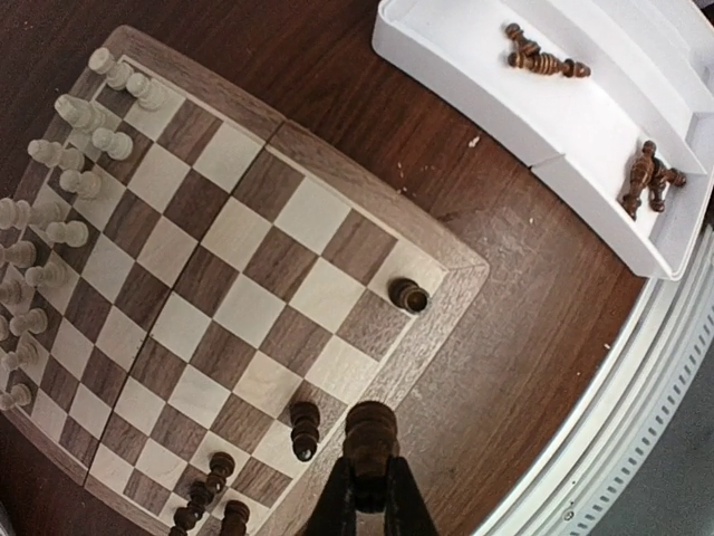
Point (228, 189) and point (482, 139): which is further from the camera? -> point (482, 139)
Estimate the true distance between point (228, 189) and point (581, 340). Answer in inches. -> 10.1 inches
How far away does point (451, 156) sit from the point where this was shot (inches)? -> 8.8 inches
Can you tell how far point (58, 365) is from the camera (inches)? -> 7.2 inches
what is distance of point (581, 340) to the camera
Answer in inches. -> 9.6 inches
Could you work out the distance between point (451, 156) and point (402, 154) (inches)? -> 1.2 inches
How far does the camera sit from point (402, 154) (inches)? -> 8.7 inches
